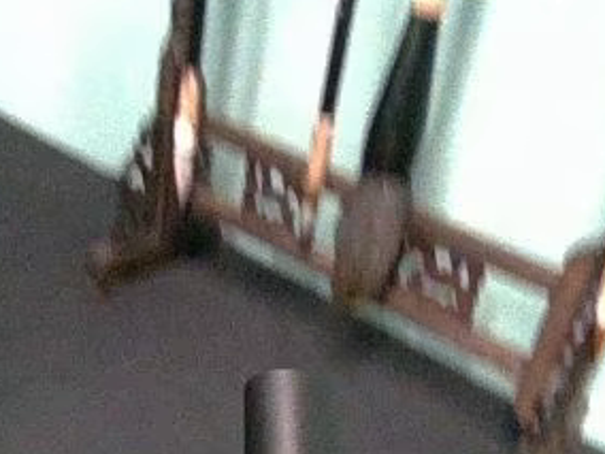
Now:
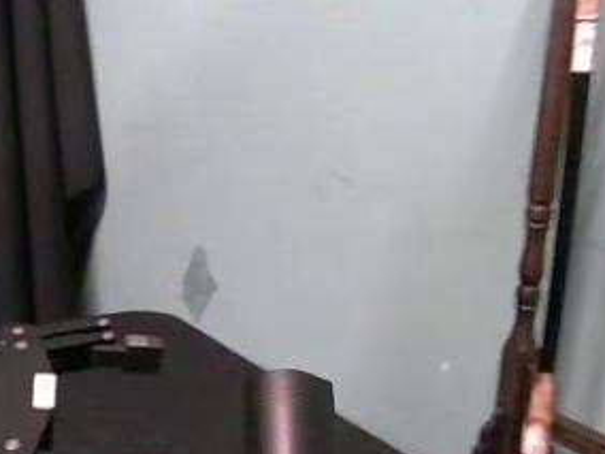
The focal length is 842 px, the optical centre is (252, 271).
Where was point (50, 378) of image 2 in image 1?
out of view
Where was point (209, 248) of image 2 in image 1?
out of view
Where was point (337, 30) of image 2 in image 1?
out of view
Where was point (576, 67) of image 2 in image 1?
out of view
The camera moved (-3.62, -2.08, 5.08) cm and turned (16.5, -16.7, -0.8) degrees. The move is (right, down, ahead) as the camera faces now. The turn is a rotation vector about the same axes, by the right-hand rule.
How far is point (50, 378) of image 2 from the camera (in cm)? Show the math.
In image 1: out of view, so can't triangulate
Estimated depth ≈ 36.2 cm
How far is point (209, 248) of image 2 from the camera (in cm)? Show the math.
In image 1: out of view, so can't triangulate
Estimated depth ≈ 80.1 cm
